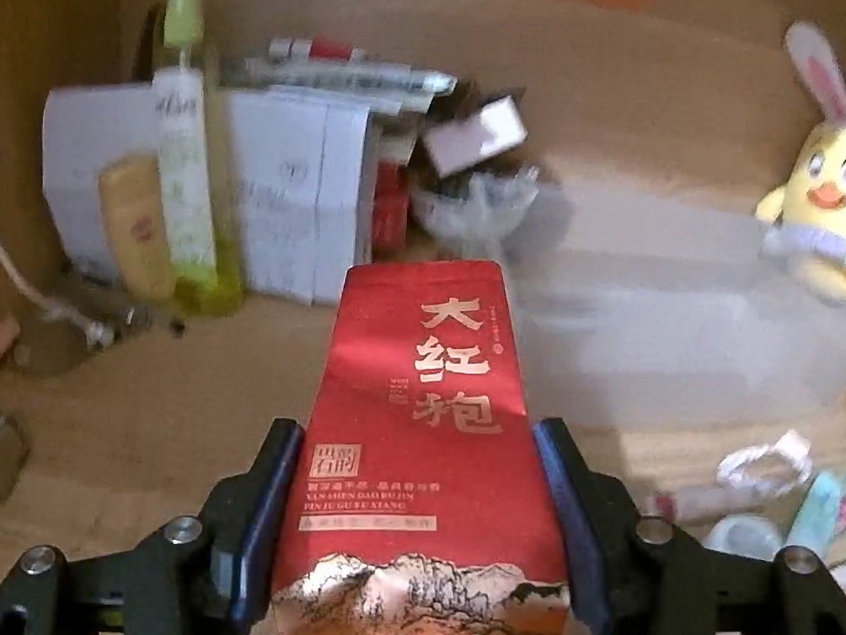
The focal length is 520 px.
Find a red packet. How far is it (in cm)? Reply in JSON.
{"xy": [418, 536], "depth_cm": 8.4}
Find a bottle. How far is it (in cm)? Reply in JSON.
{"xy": [193, 164], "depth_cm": 26.9}
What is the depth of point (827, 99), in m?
0.379
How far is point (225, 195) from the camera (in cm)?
30.3
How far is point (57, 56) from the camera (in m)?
0.288
